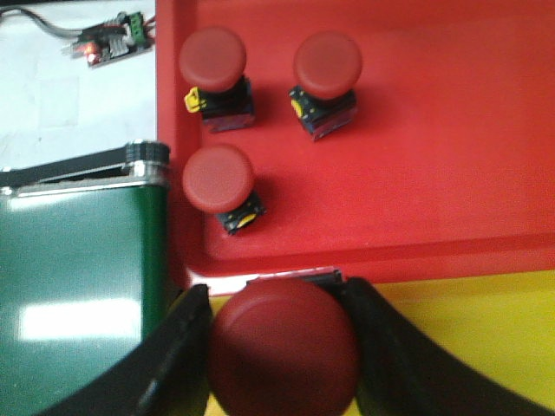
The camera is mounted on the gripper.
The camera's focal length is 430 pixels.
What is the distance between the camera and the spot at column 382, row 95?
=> 31.3 centimeters.
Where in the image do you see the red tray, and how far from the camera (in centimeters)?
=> column 451, row 173, 29.8 centimeters
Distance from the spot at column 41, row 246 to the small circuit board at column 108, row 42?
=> 18.2 centimeters.
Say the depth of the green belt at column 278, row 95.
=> I'd need a view that shows the green belt, and this one doesn't.
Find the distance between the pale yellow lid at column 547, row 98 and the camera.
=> I'd need a view that shows the pale yellow lid, and this one doesn't.
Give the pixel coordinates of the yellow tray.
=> column 468, row 329
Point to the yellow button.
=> I can't answer that: there isn't a yellow button in the photo.
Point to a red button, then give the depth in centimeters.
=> column 284, row 357, 9.6 centimeters
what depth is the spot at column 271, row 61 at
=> 32.3 centimeters.
